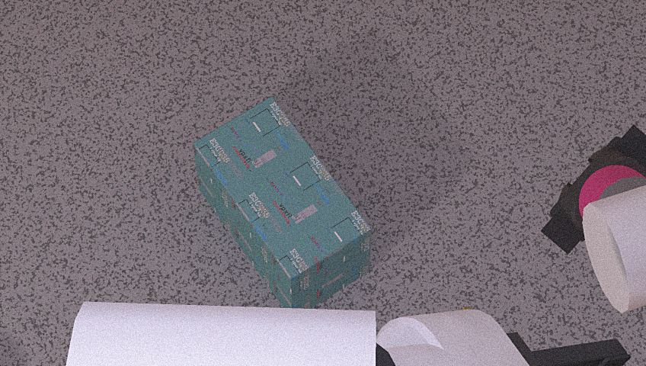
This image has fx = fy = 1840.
> How far apart are the box at pixel (283, 206) and the point at (272, 284) in real space, point to point in feet?
~0.2 feet
> In the actual world, the point at (427, 67) is how far from the point at (345, 240) in feet?
~0.7 feet
> Tell me how far into the scene the box at pixel (283, 206) sits, measured from the camera. (in feet)
~4.2 feet
